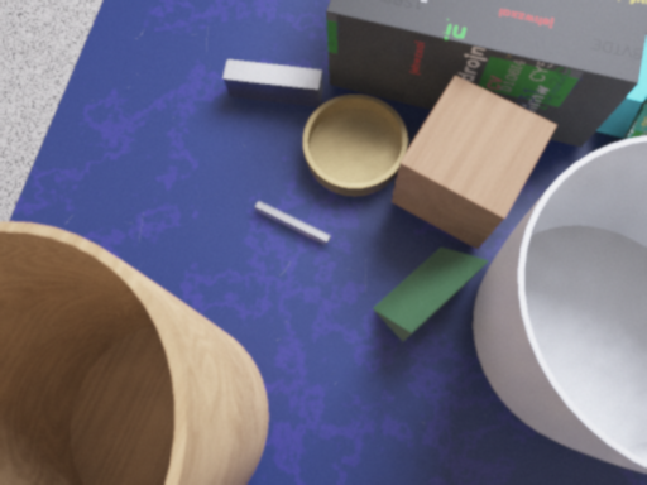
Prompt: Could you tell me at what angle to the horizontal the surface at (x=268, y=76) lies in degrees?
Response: 2°

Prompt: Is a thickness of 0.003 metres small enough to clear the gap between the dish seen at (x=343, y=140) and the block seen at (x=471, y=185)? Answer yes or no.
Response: yes

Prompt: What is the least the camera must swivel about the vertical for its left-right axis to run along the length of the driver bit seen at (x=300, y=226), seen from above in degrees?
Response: 28°

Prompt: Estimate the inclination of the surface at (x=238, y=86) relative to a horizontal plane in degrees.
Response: 89°

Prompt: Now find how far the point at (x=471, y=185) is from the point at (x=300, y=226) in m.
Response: 0.114 metres

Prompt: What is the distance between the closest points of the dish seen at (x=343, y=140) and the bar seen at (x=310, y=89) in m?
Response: 0.008 metres

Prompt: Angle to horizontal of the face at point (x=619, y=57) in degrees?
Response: 0°

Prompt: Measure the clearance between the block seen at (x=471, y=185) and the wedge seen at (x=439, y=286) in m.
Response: 0.011 metres

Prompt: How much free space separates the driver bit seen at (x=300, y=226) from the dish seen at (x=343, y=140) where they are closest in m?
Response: 0.029 metres

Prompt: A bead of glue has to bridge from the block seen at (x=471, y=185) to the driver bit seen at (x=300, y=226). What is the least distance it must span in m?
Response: 0.048 metres

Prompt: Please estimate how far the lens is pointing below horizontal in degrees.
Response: 73°

